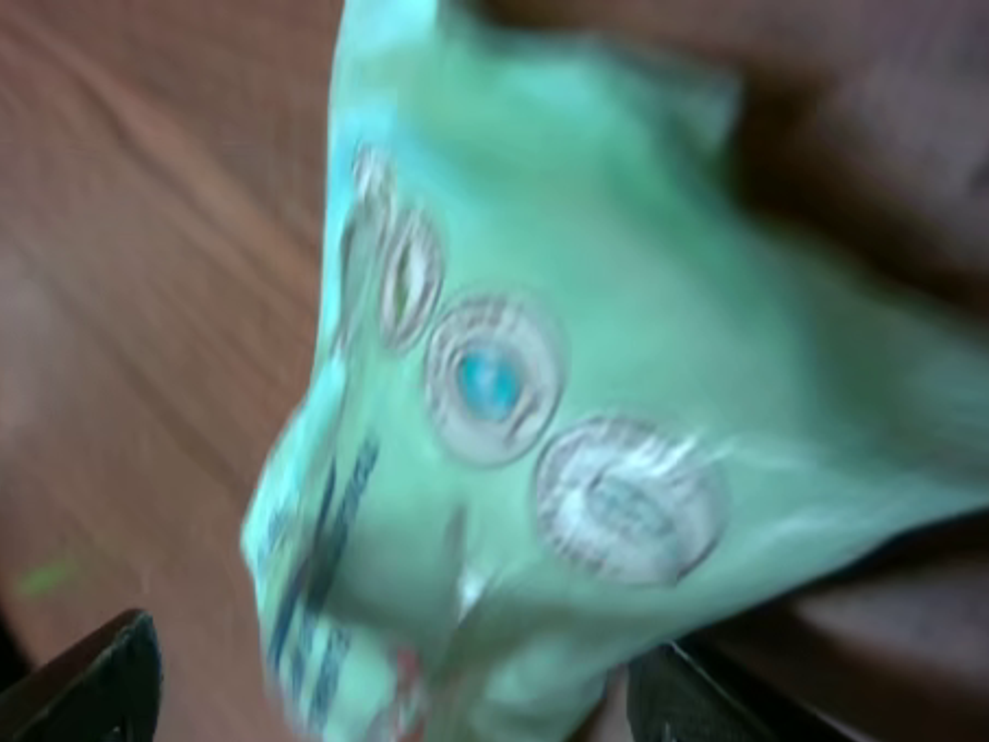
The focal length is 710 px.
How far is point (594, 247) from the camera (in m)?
0.074
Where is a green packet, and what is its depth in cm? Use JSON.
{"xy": [632, 417], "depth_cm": 7.5}
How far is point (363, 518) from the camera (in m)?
0.102
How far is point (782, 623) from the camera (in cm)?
8.9
